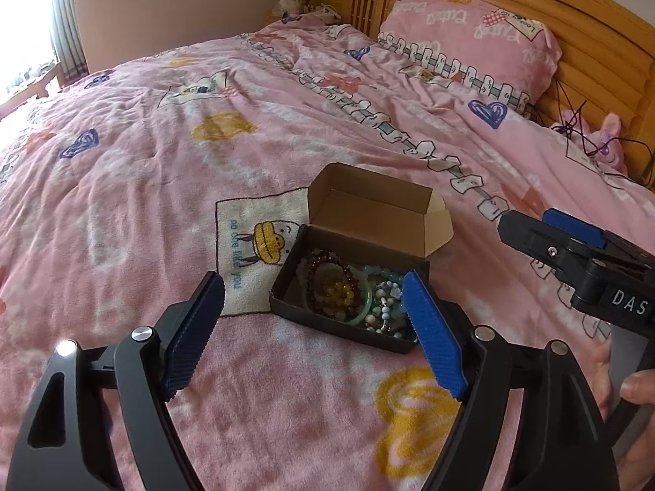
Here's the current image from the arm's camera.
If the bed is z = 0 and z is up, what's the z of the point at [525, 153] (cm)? 3.2 centimetres
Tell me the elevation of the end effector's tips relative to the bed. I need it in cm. 16.2 centimetres
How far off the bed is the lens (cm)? 28.0 centimetres
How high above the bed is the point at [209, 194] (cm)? 0.0 centimetres
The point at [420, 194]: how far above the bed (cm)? 1.8 centimetres
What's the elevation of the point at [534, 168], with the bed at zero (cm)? 2.3 centimetres
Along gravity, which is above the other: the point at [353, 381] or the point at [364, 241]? the point at [364, 241]
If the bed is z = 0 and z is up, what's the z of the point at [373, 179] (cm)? 2.1 centimetres
